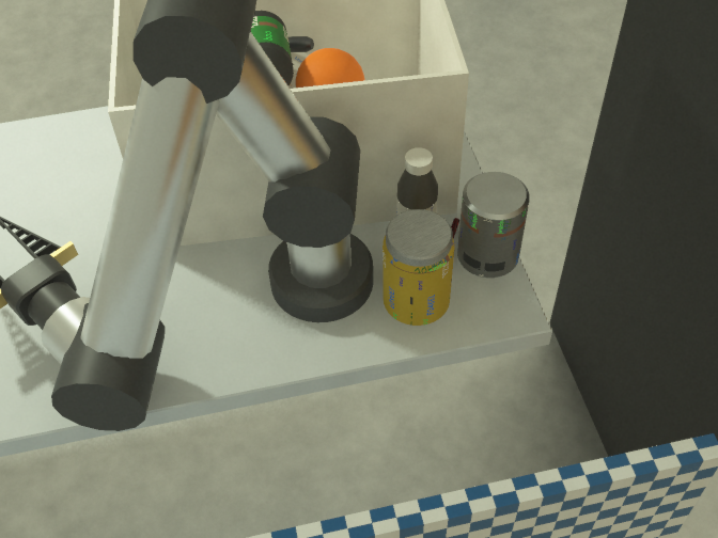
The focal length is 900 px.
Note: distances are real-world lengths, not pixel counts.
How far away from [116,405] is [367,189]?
1.270 ft

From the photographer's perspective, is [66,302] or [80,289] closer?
[66,302]

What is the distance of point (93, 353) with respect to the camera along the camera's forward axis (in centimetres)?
86.9

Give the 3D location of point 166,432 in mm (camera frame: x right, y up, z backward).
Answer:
(-395, -336, -1843)

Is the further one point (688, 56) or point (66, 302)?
point (688, 56)

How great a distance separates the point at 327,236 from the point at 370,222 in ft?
0.674

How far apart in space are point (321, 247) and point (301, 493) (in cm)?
94.3

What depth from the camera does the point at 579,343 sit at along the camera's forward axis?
182.6 centimetres

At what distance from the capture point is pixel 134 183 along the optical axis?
0.808m

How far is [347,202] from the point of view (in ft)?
2.887

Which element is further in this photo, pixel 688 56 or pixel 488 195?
pixel 688 56

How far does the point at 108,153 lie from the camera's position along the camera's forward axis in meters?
1.210

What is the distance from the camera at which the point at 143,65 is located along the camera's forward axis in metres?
0.760

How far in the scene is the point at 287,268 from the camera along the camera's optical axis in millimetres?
1031

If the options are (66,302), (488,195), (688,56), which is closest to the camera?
(66,302)

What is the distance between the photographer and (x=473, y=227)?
1000 millimetres

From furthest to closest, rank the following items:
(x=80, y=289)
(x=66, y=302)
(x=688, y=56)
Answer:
(x=688, y=56)
(x=80, y=289)
(x=66, y=302)

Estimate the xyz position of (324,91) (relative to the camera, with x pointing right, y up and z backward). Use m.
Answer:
(-0.037, 0.188, -0.947)

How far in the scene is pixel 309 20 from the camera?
1.177 m

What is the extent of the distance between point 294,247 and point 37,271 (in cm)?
27.1

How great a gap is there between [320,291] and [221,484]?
2.912 feet

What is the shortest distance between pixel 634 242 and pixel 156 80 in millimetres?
954

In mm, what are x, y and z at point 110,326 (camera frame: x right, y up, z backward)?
(-237, -55, -859)
